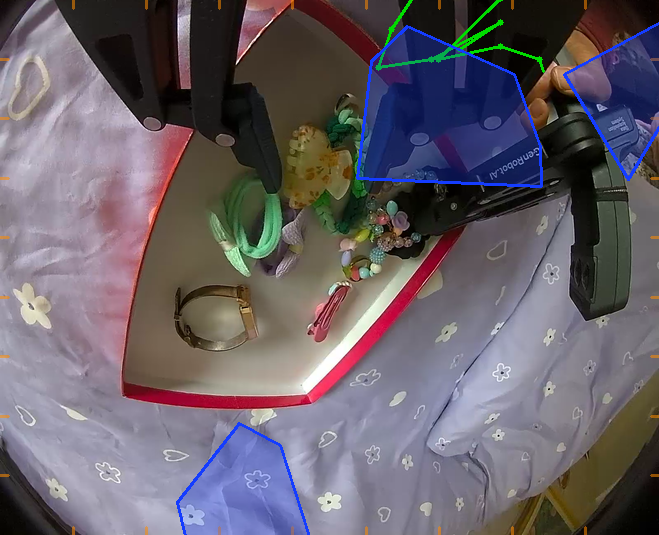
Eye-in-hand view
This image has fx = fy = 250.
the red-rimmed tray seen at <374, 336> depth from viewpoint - 23.8 cm
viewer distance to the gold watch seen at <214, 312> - 16.7 cm
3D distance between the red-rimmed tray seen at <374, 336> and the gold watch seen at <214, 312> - 15.3 cm
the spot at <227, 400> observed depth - 20.4 cm
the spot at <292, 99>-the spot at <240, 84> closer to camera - The spot at <240, 84>
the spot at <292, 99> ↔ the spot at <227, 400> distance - 25.4 cm
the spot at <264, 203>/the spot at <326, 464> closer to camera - The spot at <264, 203>
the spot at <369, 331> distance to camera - 24.3 cm
